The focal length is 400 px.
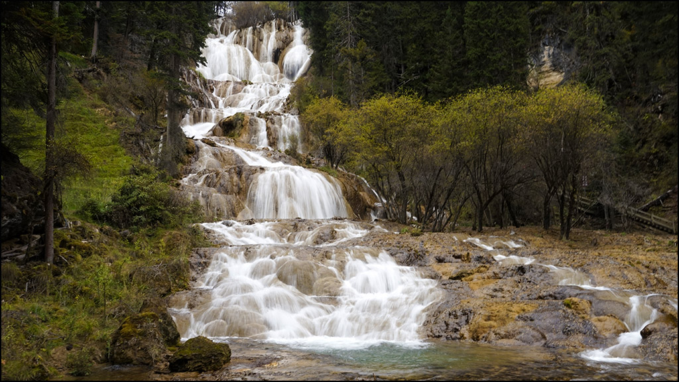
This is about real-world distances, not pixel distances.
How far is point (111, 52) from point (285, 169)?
22.2 metres

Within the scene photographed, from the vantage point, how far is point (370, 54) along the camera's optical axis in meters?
42.5

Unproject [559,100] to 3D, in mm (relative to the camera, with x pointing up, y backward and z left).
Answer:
(4546, -20156, -11074)

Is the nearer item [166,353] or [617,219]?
[166,353]

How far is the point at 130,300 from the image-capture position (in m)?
11.0

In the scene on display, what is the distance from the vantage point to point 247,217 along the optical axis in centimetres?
2684

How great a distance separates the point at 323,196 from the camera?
1203 inches

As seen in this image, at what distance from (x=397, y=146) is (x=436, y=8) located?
113ft

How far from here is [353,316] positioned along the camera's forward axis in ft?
38.8

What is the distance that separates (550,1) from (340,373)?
156ft

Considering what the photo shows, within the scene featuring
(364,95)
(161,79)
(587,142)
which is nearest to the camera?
(587,142)

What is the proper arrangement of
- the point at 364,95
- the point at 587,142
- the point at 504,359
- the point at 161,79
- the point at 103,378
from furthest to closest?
the point at 364,95 > the point at 161,79 > the point at 587,142 > the point at 504,359 > the point at 103,378

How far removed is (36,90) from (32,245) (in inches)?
168

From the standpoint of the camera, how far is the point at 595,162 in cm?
2423

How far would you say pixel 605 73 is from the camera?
33.4 metres

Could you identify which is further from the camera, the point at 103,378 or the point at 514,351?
the point at 514,351

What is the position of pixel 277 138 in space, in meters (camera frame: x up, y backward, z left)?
(5.23, -40.31, 6.23)

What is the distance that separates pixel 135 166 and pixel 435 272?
57.1ft

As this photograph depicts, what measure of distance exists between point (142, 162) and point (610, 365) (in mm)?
25046

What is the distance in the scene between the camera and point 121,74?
34250 millimetres

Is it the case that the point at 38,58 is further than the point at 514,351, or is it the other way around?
the point at 38,58

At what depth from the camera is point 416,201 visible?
88.8 feet

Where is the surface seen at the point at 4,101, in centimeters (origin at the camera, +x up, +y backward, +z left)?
(236, -1055, 879)
